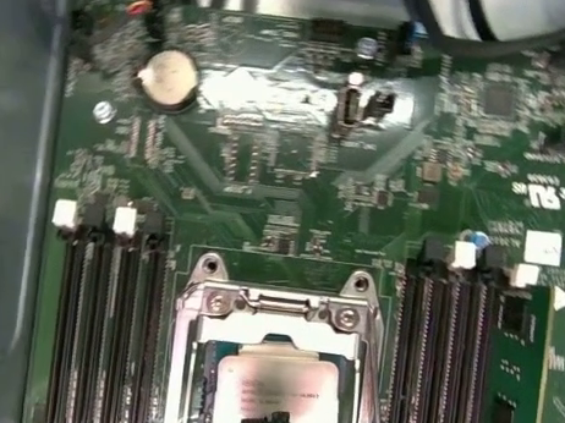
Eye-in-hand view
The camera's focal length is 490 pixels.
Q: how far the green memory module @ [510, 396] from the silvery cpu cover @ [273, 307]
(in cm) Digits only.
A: 8.4
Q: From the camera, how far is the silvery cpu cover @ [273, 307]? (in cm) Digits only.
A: 17.3
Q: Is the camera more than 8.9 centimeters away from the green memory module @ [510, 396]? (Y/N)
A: Y
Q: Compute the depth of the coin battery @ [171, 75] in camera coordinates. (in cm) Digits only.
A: 17.6
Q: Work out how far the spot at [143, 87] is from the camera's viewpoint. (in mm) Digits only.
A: 175
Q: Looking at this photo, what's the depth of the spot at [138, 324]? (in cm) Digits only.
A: 17.1
